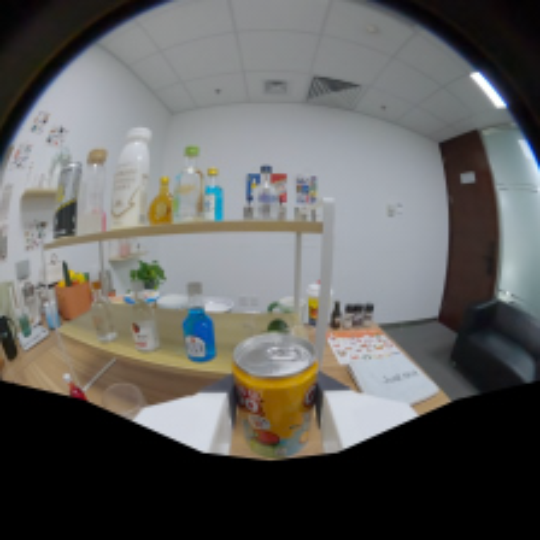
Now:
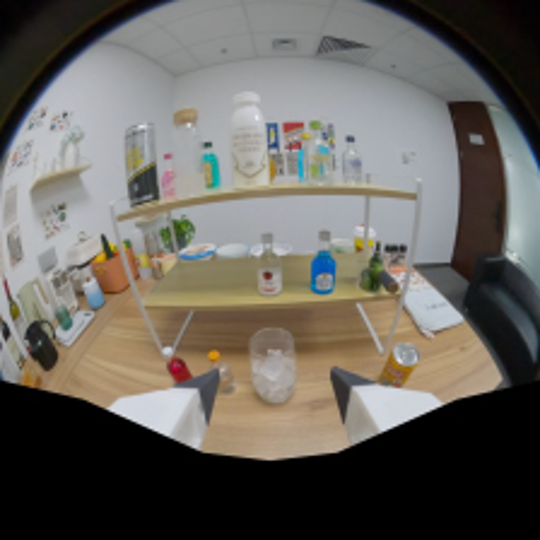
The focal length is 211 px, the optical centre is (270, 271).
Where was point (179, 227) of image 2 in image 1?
[149, 272]
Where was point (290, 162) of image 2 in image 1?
hidden
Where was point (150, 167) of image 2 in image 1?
[70, 203]
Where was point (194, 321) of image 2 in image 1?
[116, 364]
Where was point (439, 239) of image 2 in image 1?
[426, 294]
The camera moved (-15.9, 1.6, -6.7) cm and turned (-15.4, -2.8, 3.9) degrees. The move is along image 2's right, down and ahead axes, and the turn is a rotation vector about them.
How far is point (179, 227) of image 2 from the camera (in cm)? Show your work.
In image 1: (149, 272)
Lens distortion: too large to triangulate
Estimated depth ≈ 142.7 cm
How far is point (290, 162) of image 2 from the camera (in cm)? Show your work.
In image 1: hidden, so can't triangulate
Estimated depth ≈ 182.0 cm
